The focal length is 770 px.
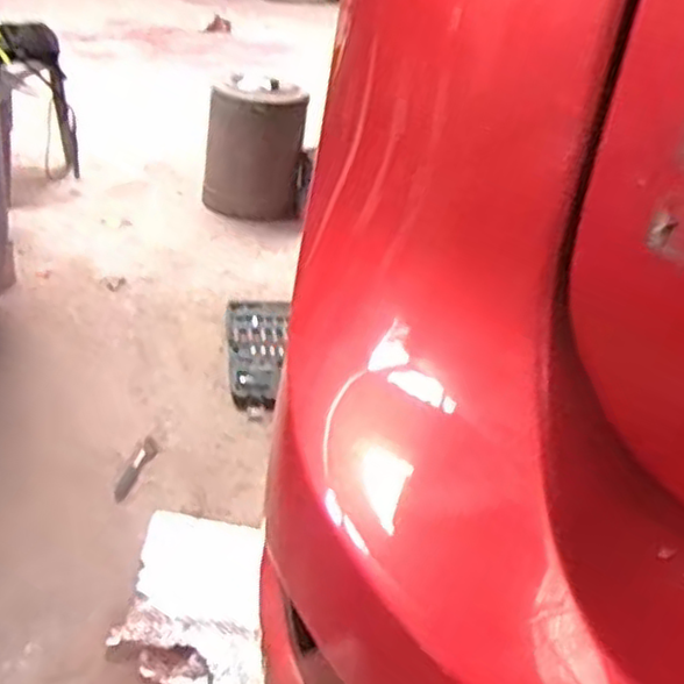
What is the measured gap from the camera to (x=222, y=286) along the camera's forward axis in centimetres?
208.1

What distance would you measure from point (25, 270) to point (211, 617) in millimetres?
1137

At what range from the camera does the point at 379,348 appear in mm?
538

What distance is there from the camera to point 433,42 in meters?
0.413

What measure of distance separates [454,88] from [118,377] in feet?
4.332

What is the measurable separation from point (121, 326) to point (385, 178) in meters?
1.494

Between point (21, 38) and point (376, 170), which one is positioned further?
point (21, 38)

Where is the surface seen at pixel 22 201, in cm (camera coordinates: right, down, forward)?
(-112.0, -49.2, 258.0)

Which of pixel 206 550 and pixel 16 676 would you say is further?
pixel 206 550

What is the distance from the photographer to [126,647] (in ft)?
3.610

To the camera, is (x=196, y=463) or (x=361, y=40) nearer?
(x=361, y=40)

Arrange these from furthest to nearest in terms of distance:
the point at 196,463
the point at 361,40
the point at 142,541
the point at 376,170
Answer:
1. the point at 196,463
2. the point at 142,541
3. the point at 376,170
4. the point at 361,40

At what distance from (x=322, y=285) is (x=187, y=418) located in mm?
1114

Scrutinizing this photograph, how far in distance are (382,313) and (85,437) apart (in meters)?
1.055

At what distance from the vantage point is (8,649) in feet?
3.445

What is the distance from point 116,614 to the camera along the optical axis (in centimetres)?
114.7

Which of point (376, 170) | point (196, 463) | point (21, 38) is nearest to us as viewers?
point (376, 170)

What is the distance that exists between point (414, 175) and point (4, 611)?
3.093 feet

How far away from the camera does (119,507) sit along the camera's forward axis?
1306mm

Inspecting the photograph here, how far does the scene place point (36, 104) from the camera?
96.86 inches

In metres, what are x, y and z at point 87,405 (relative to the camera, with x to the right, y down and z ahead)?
(-0.512, 0.128, 1.521)

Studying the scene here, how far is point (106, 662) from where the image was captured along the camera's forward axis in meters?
1.086

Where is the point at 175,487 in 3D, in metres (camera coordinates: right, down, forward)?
(-0.299, 0.259, 1.375)
